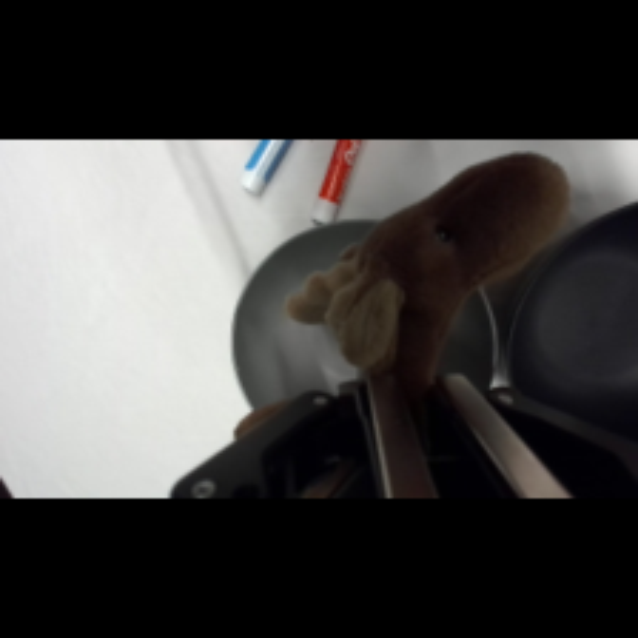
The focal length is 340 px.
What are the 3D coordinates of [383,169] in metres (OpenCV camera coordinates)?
(0.046, -0.113, 0.253)

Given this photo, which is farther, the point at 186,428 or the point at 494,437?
the point at 186,428

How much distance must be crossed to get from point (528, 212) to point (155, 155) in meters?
0.275

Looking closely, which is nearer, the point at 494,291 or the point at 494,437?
the point at 494,437

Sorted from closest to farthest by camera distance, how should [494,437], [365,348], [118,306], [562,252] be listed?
1. [494,437]
2. [365,348]
3. [562,252]
4. [118,306]

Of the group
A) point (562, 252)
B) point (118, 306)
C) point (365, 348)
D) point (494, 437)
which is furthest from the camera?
point (118, 306)

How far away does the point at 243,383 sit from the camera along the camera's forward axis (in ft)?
0.794

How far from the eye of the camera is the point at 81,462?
358 mm

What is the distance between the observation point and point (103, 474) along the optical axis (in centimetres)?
35.7

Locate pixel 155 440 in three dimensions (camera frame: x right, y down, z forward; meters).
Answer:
(-0.162, 0.115, 0.338)

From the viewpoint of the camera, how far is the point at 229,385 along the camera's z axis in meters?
0.313

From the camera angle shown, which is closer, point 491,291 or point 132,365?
point 491,291

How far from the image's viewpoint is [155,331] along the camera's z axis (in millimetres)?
311

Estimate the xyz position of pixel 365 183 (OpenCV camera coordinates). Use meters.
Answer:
(0.034, -0.104, 0.257)

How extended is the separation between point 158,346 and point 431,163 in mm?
273

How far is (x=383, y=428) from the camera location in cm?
9.1

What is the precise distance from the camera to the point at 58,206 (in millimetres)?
296

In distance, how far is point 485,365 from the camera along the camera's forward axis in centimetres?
22.2

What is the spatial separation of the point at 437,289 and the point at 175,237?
9.58 inches

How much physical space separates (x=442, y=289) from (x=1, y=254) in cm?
39.1

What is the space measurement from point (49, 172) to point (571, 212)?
410 millimetres

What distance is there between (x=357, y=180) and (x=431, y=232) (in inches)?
6.35

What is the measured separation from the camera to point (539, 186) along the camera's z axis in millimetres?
109
